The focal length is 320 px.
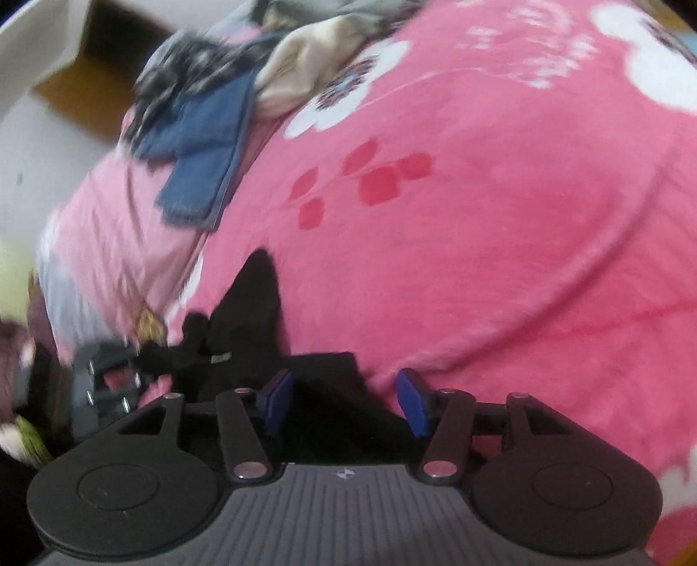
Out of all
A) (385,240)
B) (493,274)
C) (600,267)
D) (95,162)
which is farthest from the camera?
(95,162)

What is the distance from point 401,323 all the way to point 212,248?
1.356 ft

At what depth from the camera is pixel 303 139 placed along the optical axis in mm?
430

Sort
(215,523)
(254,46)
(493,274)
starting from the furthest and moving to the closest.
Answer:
(254,46), (493,274), (215,523)

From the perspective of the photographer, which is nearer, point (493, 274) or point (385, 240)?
point (493, 274)

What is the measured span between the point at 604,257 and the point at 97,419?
39.1 cm

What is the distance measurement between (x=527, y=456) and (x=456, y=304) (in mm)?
112

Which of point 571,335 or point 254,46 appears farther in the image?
point 254,46

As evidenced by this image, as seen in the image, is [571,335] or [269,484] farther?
[571,335]

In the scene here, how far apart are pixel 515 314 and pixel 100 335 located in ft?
2.498

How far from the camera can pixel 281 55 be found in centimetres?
43.5

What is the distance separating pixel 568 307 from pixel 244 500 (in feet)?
0.451

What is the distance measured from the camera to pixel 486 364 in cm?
13.6

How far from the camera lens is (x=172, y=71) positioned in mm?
492

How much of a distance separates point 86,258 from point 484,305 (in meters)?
0.767

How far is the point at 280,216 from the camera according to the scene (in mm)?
369

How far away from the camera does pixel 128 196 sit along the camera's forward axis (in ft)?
1.842

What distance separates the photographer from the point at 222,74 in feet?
1.547

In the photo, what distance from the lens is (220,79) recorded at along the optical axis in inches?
18.84

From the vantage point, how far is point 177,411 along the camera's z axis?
7.8cm

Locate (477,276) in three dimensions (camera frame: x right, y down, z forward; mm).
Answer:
(68, -11, 158)

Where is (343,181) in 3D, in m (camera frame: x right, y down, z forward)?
(-0.002, -0.112, 0.299)

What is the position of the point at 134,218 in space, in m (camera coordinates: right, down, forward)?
(-0.431, -0.163, 0.552)
